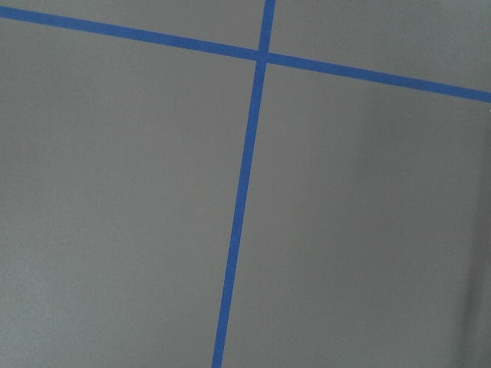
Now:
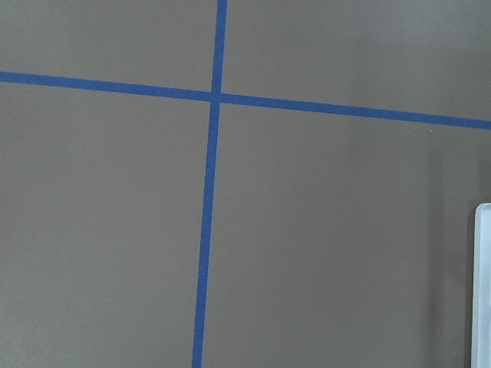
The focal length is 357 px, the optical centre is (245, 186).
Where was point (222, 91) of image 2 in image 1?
[270, 50]
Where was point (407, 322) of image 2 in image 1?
[441, 311]
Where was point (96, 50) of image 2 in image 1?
out of view
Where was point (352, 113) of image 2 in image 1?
[408, 85]
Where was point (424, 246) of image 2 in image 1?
[469, 234]
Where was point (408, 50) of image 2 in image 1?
[477, 19]
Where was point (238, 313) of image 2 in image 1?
[267, 286]
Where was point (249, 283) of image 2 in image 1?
[282, 257]
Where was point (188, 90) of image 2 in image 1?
[233, 47]
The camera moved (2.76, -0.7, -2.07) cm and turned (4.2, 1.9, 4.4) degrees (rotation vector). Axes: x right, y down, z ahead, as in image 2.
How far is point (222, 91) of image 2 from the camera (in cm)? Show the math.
Match in image 1: (270, 50)
Lens distortion: small
With the camera's turn undone = (270, 50) rotated by (-4.2, -1.9, -4.4) degrees = (248, 78)
Disparity in x = 248 - 222 = 26 px
Pixels from centre = 248 - 245 = 3 px
Depth = (focal length * move right - pixels from centre * move ahead) / disparity = (357 * 2.76 - 3 * (-2.07)) / 26 = (985.32 - (-6.21)) / 26 = 991.53 / 26 = 38.1 cm
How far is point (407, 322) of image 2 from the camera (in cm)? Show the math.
Match in image 1: (441, 311)
Lens distortion: small
With the camera's turn undone = (441, 311) rotated by (-4.2, -1.9, -4.4) degrees = (441, 323)
Disparity in x = 441 - 407 = 34 px
Pixels from centre = 441 - 245 = 196 px
Depth = (focal length * move right - pixels from centre * move ahead) / disparity = (357 * 2.76 - 196 * (-2.07)) / 34 = (985.32 - (-405.72)) / 34 = 1391.04 / 34 = 40.9 cm
